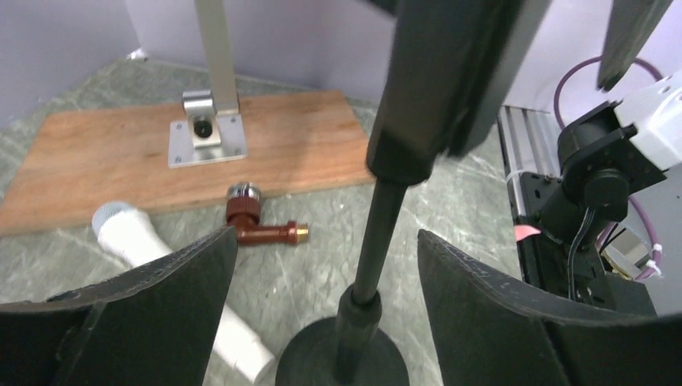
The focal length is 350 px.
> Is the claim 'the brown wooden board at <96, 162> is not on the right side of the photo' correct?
yes
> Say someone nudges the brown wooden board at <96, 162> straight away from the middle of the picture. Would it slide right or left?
left
